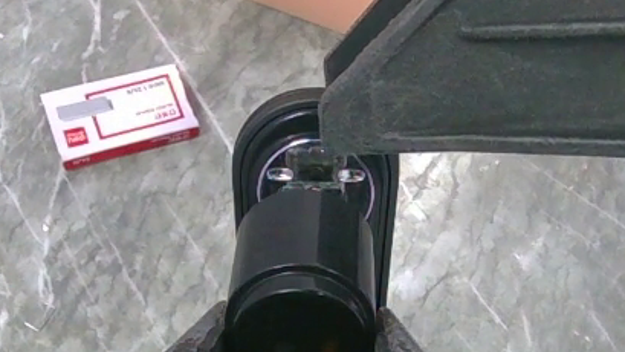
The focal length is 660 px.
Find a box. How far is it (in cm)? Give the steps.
Location: (118, 117)
Edges: (52, 132), (187, 99)
Span in pixels = sqrt((187 - 52)^2 + (132 - 99)^2) = 139 px
Real span: about 6.7 cm
Depth = focal length * real span / span in pixels = 660 * 6.7 / 139 = 31.8 cm
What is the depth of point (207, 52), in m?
0.361
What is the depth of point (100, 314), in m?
0.303
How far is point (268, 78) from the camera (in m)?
0.363
